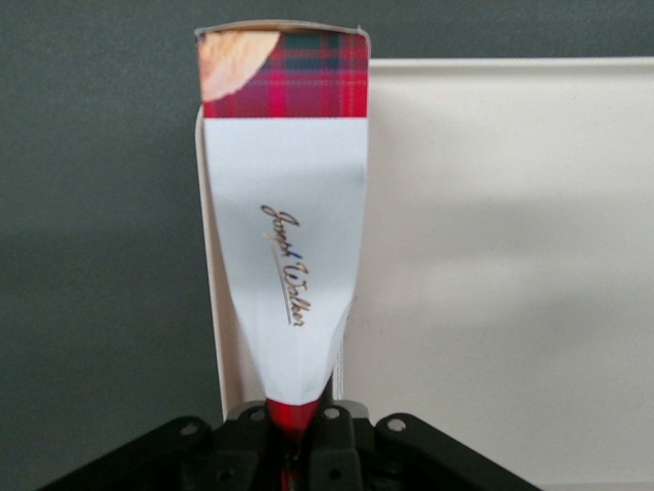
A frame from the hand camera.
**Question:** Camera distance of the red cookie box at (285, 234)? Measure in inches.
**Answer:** 4.1 in.

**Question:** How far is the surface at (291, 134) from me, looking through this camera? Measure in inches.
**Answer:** 3.8 in.

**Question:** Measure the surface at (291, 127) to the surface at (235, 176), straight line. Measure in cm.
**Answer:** 1.9 cm.

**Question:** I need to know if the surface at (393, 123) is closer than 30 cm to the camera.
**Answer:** Yes.

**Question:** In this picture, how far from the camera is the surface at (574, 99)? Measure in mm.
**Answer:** 176 mm.

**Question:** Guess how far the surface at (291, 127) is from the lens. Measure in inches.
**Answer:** 3.8 in.

